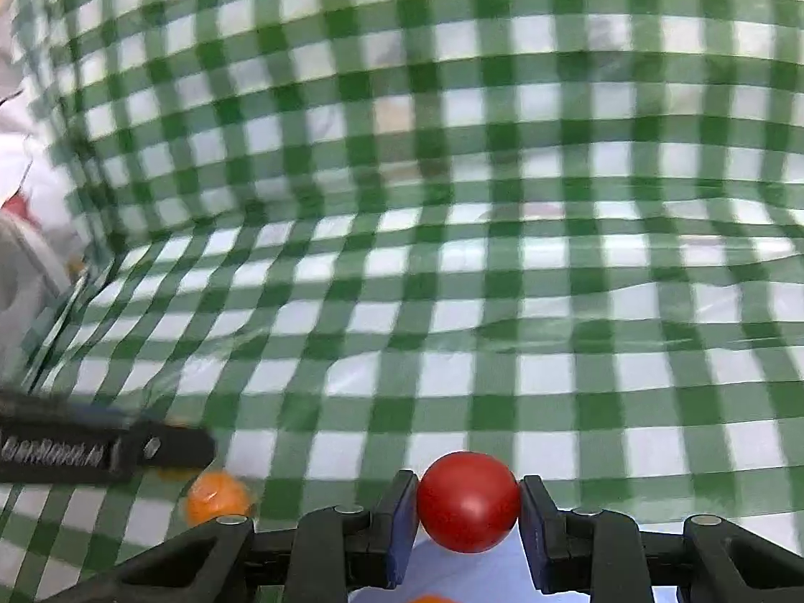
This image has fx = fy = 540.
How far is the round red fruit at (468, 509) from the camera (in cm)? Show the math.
Actual size ≈ 2.6 cm
Opposite edges: (468, 452), (468, 553)
Size in pixels = 553 - 452 = 101 px
Distance from the camera = focal length · actual size / size in pixels = 540 · 2.6 / 101 = 13.9 cm
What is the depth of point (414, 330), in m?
0.367
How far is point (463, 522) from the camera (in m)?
0.126
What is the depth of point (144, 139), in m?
0.427
